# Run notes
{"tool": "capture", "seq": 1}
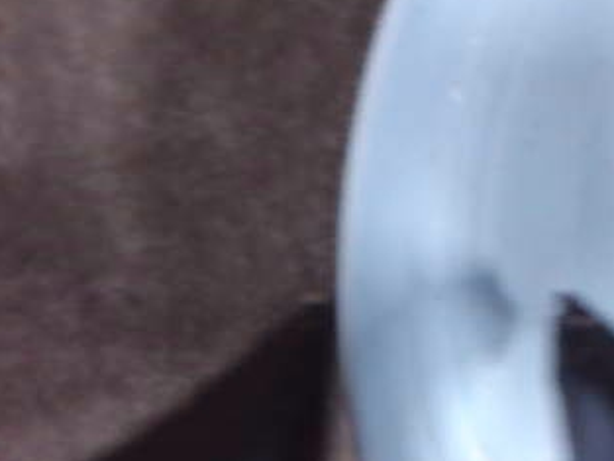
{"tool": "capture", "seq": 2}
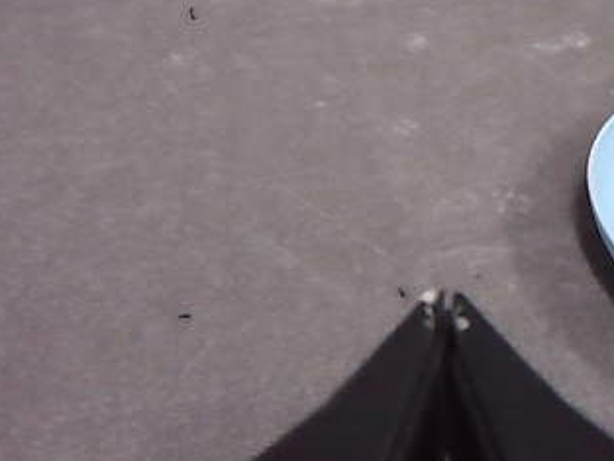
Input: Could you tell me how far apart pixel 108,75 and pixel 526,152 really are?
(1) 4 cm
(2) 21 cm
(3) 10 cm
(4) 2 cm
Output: (2) 21 cm
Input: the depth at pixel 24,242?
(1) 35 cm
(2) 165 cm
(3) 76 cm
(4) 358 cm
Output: (1) 35 cm
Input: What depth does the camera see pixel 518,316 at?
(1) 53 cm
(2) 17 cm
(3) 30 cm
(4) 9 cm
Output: (3) 30 cm
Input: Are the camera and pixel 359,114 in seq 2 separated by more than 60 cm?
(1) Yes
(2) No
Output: (2) No
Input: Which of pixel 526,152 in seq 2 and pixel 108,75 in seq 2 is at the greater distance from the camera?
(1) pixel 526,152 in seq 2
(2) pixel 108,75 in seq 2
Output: (2) pixel 108,75 in seq 2
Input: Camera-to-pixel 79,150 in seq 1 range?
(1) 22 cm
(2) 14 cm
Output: (2) 14 cm
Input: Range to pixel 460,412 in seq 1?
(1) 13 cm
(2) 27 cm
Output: (1) 13 cm
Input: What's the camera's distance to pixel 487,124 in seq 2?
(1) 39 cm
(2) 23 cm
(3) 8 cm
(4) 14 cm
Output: (1) 39 cm
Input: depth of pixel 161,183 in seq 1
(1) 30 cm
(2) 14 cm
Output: (2) 14 cm
